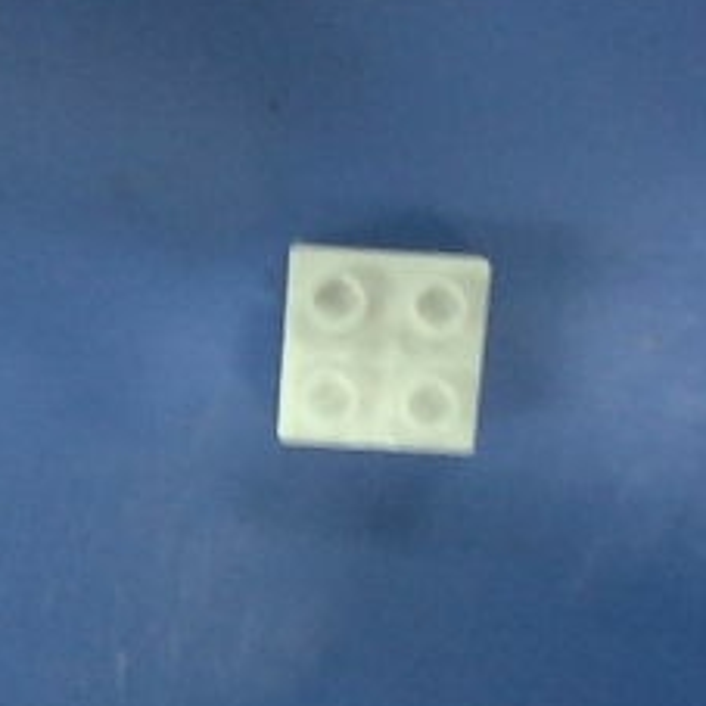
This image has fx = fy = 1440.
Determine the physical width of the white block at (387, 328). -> Somewhere near 3.5 centimetres.
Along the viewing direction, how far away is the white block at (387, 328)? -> About 25.2 centimetres from the camera.
